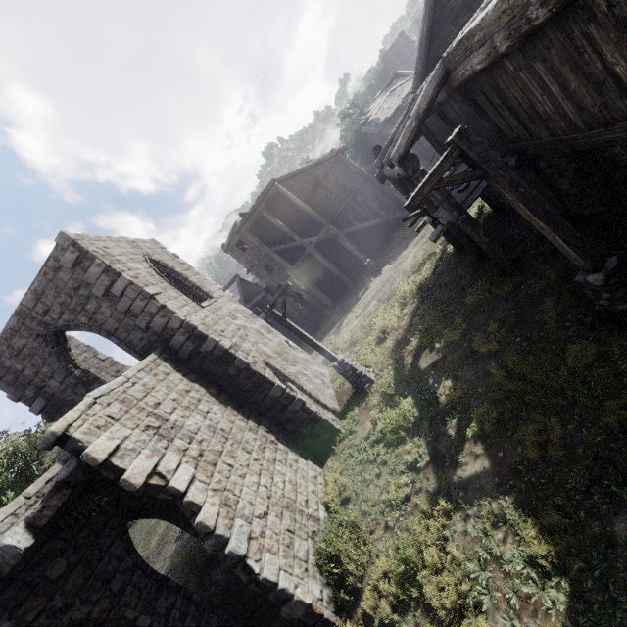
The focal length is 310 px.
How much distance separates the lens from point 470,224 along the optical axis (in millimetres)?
9297

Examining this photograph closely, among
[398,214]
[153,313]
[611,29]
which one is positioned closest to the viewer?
[611,29]

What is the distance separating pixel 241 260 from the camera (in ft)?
86.5

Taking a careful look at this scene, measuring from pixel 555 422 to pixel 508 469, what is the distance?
1.24m

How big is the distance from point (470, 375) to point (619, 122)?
5.97m

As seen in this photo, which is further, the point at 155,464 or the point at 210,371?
the point at 210,371

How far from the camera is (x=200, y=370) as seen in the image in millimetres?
10875

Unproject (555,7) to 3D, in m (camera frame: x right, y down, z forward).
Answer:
(3.45, -4.35, 4.46)

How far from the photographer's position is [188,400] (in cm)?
925

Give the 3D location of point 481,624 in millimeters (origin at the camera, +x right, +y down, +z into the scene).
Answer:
(2525, 4674, 4711)

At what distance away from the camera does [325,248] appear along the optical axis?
27.7 m

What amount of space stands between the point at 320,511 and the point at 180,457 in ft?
14.4

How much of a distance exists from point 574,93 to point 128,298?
12.2m

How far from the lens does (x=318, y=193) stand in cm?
2672

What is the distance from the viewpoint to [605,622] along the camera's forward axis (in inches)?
149

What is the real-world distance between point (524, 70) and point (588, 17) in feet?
5.91

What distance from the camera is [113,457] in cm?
625

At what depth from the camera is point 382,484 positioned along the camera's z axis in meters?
8.41

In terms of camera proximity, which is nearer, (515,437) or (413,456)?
(515,437)

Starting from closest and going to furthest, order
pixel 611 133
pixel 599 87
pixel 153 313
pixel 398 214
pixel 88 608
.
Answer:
pixel 599 87
pixel 611 133
pixel 88 608
pixel 153 313
pixel 398 214

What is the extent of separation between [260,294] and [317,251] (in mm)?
6362

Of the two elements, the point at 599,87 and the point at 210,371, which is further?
the point at 210,371

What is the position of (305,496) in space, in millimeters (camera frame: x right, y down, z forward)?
(-243, 5323, 9133)
